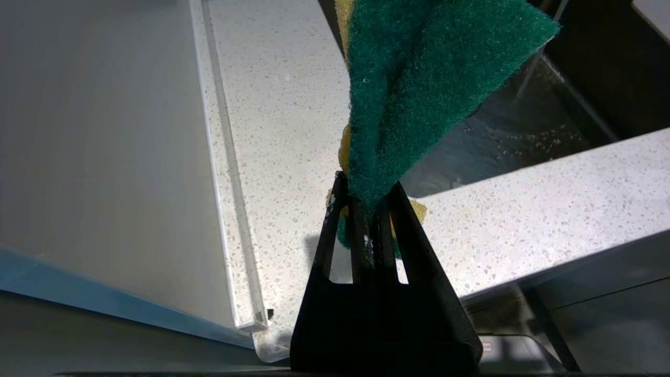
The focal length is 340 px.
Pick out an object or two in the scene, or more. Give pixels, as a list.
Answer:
- green-and-yellow sponge (419, 73)
- grey panel (104, 156)

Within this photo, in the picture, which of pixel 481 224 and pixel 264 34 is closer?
pixel 481 224

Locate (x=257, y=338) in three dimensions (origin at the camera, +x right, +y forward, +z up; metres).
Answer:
(-0.064, 0.278, -0.119)

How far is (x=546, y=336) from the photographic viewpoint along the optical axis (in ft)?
3.162

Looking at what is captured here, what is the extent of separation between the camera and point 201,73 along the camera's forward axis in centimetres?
37.1

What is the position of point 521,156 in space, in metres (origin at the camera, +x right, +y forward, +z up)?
(0.349, 0.636, 0.069)

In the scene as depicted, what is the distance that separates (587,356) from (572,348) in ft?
0.157

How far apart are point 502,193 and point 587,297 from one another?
0.710m

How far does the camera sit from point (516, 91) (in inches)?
28.02

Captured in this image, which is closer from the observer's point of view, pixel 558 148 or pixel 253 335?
pixel 253 335

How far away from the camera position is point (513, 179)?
357 millimetres

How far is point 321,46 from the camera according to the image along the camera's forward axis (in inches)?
18.16

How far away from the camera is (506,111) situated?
68.7 centimetres

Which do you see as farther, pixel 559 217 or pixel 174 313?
pixel 559 217

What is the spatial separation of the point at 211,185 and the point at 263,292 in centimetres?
10.8

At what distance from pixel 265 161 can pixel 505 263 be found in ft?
0.869

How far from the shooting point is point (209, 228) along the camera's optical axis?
0.863 ft

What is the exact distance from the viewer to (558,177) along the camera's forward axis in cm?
35.9
